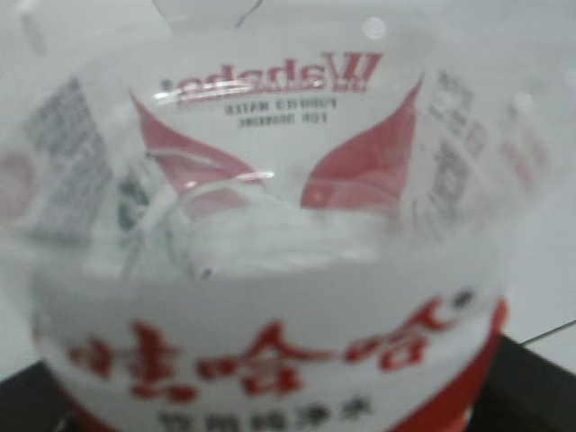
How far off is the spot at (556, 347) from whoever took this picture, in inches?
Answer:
13.5 inches.
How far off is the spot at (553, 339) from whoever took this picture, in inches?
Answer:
13.5 inches.
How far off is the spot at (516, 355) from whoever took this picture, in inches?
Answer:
2.9 inches.
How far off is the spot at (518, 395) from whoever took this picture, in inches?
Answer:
2.4 inches.
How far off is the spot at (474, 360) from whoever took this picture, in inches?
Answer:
2.9 inches.
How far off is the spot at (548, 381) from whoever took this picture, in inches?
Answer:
2.6 inches.
